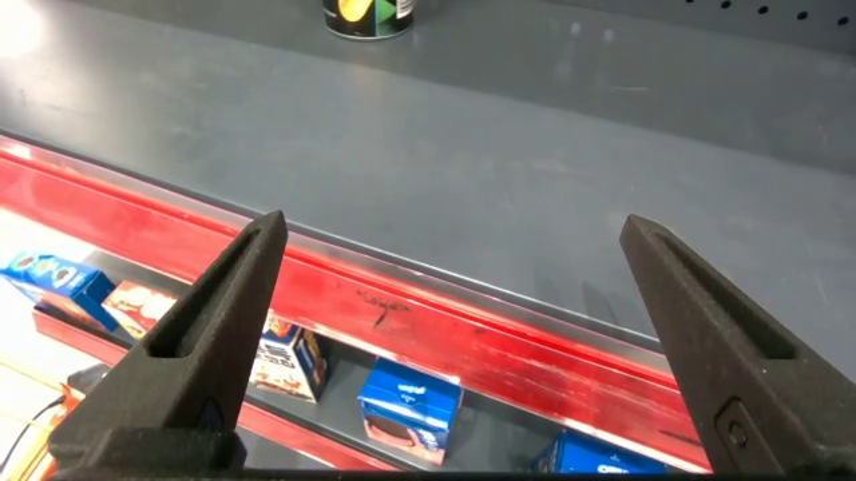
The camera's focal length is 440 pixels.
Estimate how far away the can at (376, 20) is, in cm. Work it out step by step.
Real size ≈ 6.0 cm
Opposite edges: (325, 20), (412, 20)
Apparent size = 412 − 325 = 87 px
Distance = focal length × real size / apparent size = 440 × 6.0 / 87 = 30.3 cm
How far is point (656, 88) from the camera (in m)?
0.265
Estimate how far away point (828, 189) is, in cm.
21.1
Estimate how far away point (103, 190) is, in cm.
20.6
